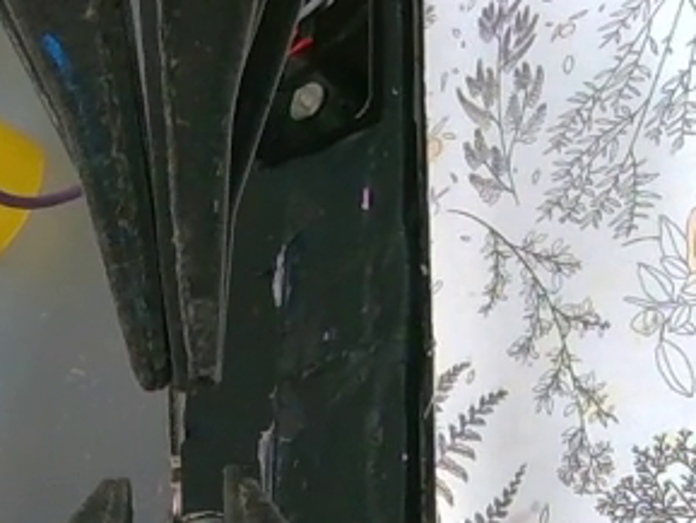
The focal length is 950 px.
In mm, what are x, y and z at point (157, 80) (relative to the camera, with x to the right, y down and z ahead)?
(-23, -21, 112)

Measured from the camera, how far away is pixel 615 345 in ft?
1.057

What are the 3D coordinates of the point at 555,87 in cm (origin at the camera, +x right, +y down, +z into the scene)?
(7.6, -6.4, 38.5)

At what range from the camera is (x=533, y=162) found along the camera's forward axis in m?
0.375

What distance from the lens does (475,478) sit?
330 mm

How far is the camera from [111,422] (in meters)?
0.467

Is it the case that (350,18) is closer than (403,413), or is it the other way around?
(403,413)

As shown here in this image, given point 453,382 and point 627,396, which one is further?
point 453,382

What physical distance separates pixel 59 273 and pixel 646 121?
35.0cm

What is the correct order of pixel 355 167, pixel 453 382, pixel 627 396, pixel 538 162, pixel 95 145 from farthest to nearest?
pixel 355 167 → pixel 538 162 → pixel 453 382 → pixel 627 396 → pixel 95 145

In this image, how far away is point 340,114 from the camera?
17.73 inches

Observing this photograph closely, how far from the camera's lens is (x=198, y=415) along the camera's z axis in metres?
0.427

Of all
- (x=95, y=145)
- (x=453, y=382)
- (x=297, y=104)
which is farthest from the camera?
(x=297, y=104)

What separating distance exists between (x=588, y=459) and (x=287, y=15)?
0.661 feet

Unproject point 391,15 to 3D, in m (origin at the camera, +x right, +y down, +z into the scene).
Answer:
(0.018, -0.115, 0.473)

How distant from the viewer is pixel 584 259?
344 millimetres

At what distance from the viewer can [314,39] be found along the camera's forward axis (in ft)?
1.591

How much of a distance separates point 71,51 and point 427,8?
36.1 centimetres

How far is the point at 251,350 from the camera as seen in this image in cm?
42.4

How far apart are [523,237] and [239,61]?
0.856 feet

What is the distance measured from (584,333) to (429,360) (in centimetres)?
6.0

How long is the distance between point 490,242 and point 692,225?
0.072 m

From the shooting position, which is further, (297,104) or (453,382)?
(297,104)
